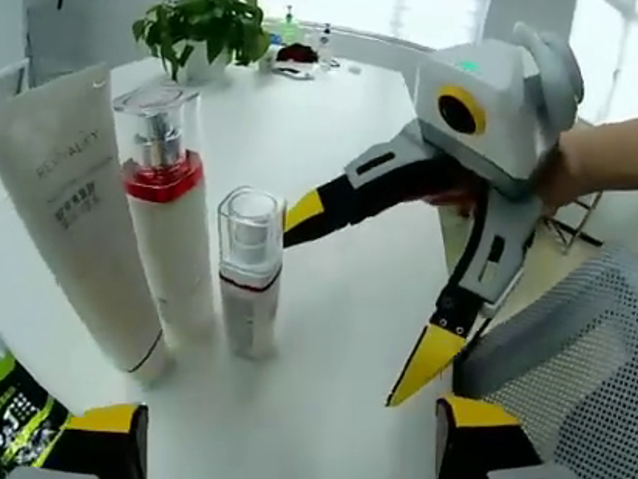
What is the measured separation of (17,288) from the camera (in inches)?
8.05

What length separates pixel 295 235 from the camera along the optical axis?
208 mm

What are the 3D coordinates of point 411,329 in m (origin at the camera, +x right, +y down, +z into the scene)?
(0.079, 0.075, 0.260)

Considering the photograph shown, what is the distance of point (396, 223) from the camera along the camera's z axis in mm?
378

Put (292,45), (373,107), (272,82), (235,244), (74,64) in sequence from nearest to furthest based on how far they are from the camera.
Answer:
(235,244) < (373,107) < (272,82) < (292,45) < (74,64)

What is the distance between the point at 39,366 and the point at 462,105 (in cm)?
31.4

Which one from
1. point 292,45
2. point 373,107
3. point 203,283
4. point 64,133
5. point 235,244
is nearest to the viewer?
point 64,133

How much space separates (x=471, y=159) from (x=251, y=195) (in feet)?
0.39

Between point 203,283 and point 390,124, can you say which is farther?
point 390,124

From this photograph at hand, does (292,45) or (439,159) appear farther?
(292,45)

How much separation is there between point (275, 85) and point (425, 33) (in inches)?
64.86

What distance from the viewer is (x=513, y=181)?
5.62 inches

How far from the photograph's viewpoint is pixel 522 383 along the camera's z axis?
0.20 metres

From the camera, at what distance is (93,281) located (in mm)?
115

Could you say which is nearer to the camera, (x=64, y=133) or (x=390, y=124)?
(x=64, y=133)

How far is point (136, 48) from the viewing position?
6.732ft

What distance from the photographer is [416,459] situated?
0.570ft

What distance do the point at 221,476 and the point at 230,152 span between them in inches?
16.55

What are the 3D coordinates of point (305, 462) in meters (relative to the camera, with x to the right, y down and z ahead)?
(-0.005, 0.135, 0.165)

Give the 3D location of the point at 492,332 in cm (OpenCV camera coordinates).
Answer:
(14.2, 7.3, 23.0)

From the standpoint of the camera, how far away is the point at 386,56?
1959 millimetres

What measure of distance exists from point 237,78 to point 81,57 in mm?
2562

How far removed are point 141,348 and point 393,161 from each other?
0.619ft
